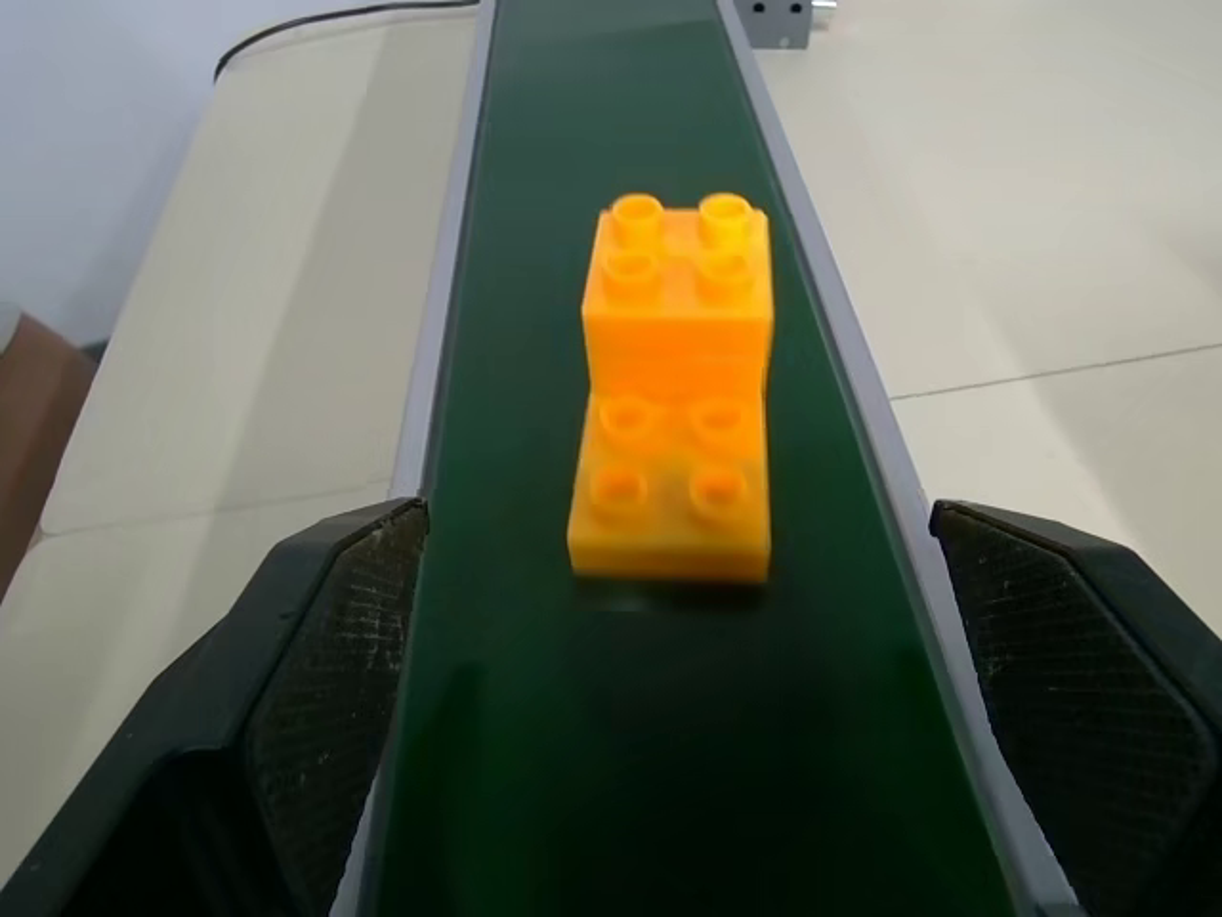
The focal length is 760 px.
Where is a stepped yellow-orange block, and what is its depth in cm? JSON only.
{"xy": [671, 413], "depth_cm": 11.6}
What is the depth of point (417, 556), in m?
0.103
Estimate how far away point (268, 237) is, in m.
0.332
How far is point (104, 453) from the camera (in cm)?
25.7
